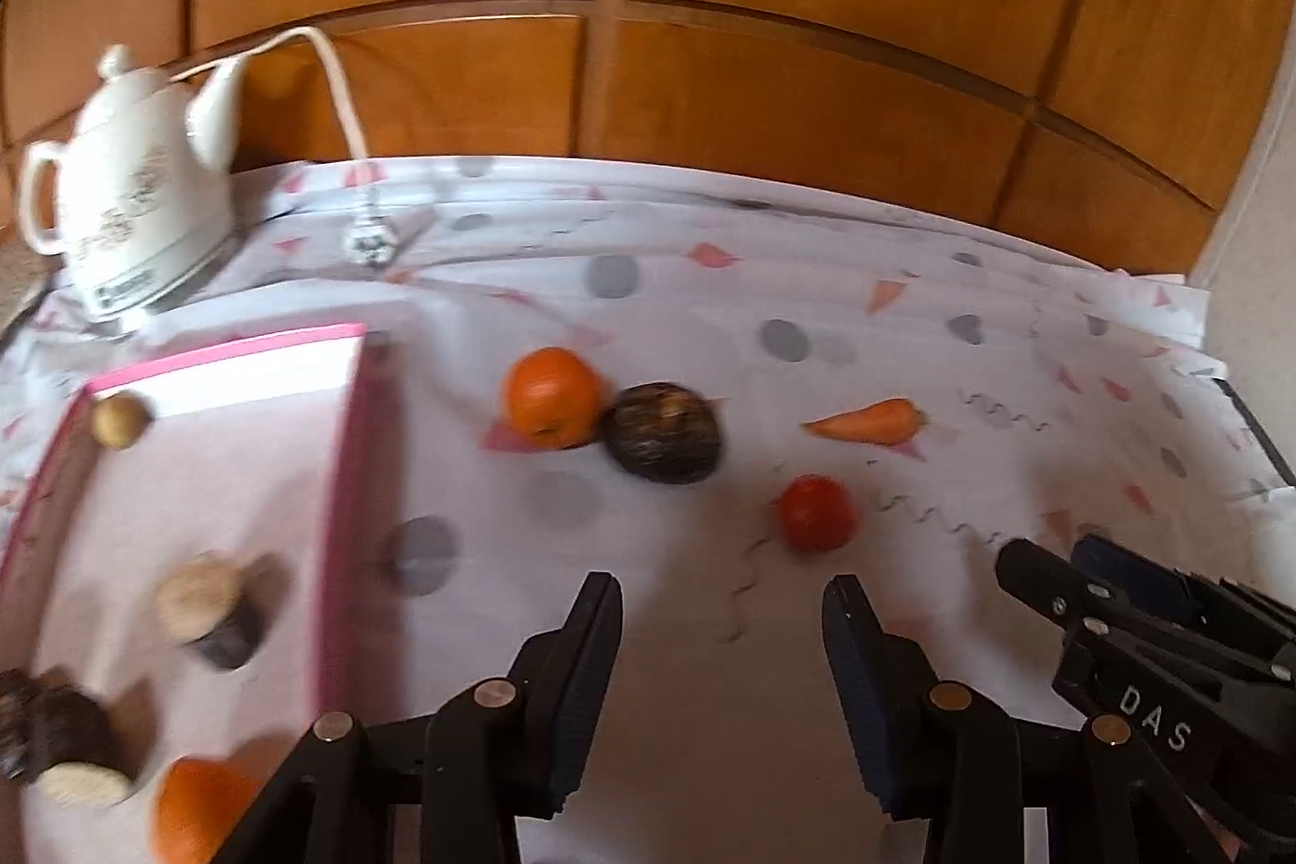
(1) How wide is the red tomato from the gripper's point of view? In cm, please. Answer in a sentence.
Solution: I'd put it at 2.7 centimeters.
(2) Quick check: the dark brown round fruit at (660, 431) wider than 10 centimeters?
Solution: No.
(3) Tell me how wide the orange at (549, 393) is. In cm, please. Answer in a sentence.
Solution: I'd say 3.8 centimeters.
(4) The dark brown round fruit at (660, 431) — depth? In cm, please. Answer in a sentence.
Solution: It's 20.4 centimeters away.
